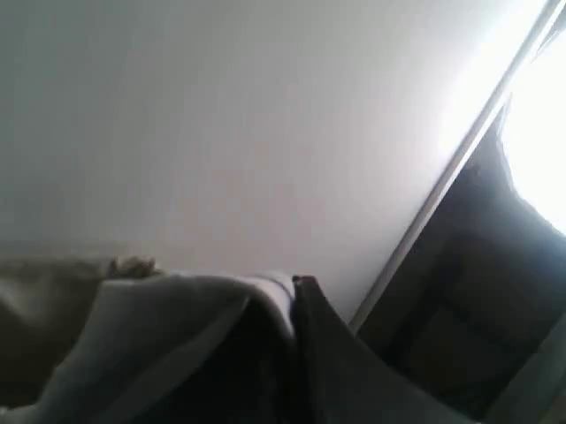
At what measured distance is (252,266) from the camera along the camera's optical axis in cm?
84.6

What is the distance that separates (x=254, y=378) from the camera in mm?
70

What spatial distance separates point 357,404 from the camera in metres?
0.06

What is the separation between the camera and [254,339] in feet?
0.27

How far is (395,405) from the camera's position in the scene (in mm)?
62

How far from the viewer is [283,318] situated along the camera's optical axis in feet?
0.32

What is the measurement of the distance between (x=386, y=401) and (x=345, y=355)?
0.01 m

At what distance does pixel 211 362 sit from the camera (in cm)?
7.6

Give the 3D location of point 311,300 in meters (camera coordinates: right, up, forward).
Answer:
(0.007, -0.025, 0.098)

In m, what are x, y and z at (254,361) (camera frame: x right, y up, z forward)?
(-0.005, -0.029, 0.076)

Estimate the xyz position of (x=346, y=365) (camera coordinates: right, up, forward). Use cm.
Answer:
(1.1, -2.9, 7.4)

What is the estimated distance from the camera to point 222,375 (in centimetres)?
7.2

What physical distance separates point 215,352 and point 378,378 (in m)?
0.03

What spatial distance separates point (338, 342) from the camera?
0.08 metres
